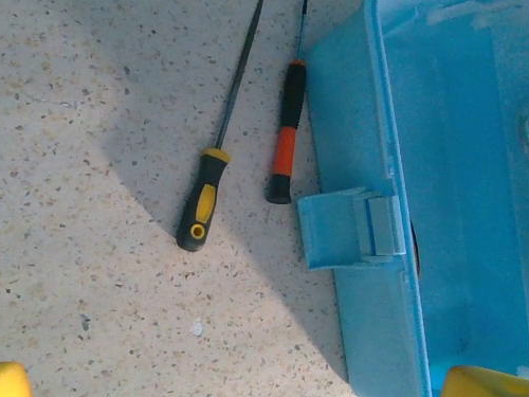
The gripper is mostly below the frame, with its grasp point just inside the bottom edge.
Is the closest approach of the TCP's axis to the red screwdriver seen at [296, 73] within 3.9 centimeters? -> no
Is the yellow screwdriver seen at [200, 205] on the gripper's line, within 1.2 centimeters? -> no
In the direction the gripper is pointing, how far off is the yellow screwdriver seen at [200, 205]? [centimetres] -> 14.7 centimeters along the approach axis.
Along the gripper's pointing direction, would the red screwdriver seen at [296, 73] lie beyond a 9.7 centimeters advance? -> yes
